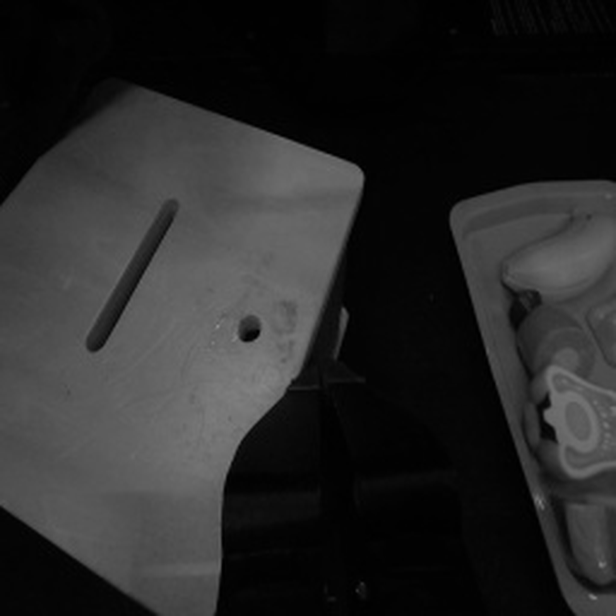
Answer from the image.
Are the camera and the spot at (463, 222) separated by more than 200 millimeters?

yes

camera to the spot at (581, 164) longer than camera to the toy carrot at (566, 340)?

yes

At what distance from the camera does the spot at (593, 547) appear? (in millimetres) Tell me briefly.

The depth is 197 millimeters.

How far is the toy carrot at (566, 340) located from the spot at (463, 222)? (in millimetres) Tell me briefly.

Around 106 millimeters, point to point.

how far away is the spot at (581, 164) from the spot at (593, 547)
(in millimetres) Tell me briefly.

Somewhere around 267 millimeters.

